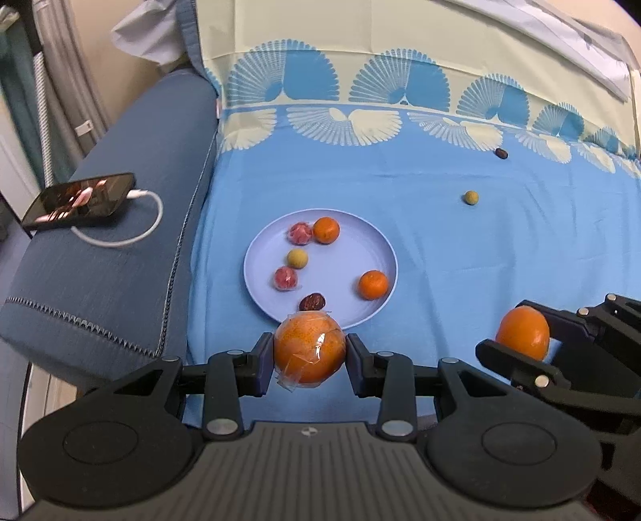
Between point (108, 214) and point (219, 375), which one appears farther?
point (108, 214)

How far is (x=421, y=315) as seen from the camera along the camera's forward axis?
1.177 ft

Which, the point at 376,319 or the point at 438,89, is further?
the point at 438,89

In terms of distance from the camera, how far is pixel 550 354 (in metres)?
0.310

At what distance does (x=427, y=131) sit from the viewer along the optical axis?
2.053 ft

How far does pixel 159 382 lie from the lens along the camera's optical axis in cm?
7.6

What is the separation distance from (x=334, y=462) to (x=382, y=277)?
0.323 m

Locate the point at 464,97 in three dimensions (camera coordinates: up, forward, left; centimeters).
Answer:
(46.0, 63.3, -41.3)

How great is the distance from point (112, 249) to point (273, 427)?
0.923 ft

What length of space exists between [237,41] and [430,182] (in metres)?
0.523

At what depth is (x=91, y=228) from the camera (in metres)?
0.252

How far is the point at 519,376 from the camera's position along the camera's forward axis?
0.381ft

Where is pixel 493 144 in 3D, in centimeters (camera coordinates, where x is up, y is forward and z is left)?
(31.0, 60.6, -45.8)

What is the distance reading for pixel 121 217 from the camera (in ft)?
0.898

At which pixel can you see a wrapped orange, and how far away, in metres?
[309,348], 0.129 metres

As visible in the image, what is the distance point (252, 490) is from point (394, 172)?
566 mm

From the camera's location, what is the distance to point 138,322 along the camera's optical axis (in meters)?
0.260

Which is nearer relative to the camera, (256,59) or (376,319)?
(376,319)
